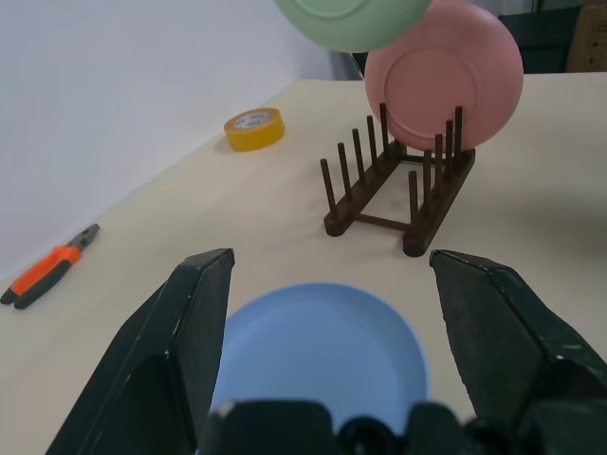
Question: Point to the yellow tape roll, then give the depth in m.
Answer: [253, 128], 0.65 meters

Question: Taking depth into account, what's the distance between the surface at [95, 254] and the surface at [449, 22]? Roughly is fine.
Answer: ~0.51 meters

